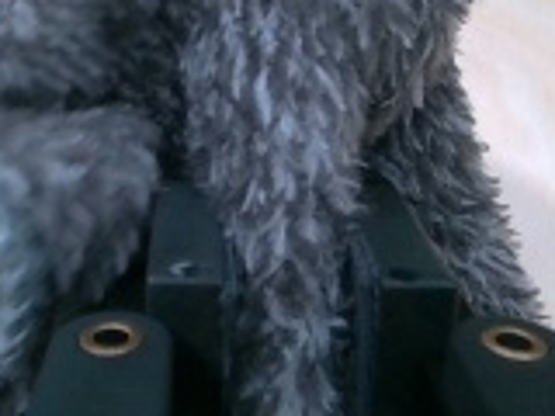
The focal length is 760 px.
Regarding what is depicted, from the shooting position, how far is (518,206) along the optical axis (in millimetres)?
182

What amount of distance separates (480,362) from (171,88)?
4.7cm

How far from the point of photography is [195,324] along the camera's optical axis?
0.240 ft

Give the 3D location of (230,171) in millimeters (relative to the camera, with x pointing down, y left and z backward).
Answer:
(-4, 5, -83)

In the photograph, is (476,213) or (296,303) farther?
(476,213)

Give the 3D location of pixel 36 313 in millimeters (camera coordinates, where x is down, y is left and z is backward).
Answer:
(12, 27, -82)

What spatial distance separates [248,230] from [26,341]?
0.093ft

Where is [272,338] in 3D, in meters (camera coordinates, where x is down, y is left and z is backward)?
(0.013, 0.001, -0.078)

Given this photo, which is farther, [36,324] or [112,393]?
[36,324]

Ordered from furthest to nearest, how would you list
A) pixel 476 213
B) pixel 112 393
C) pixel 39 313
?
pixel 476 213 → pixel 39 313 → pixel 112 393

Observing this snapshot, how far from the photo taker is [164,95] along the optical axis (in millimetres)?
91

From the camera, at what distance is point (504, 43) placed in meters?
0.211

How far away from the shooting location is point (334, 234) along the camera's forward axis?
8.2cm

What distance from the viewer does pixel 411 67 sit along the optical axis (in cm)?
9.2

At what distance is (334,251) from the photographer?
3.22 inches

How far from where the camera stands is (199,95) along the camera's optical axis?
0.086 metres

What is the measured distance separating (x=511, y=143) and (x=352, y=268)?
0.122 meters

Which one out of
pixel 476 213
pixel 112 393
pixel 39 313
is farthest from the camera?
pixel 476 213

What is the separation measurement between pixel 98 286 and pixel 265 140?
0.025 m

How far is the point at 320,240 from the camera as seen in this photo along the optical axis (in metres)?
0.081

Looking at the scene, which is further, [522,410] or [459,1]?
[459,1]

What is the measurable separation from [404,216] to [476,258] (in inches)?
0.83
